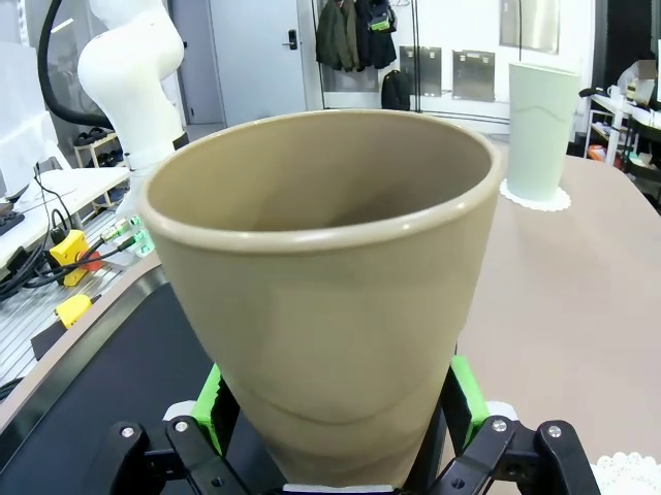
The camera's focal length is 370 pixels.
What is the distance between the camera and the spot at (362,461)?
0.095 m
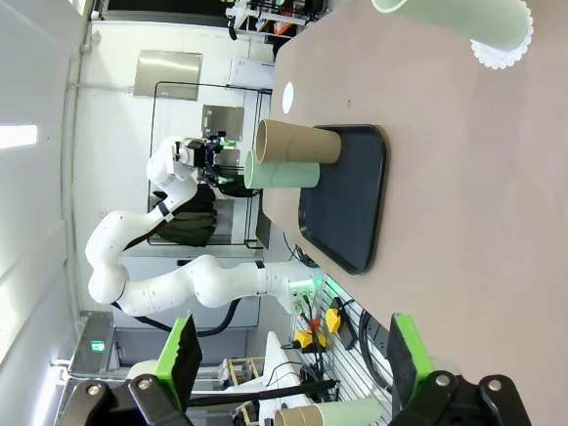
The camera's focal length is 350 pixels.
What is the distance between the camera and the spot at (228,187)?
4.278 m
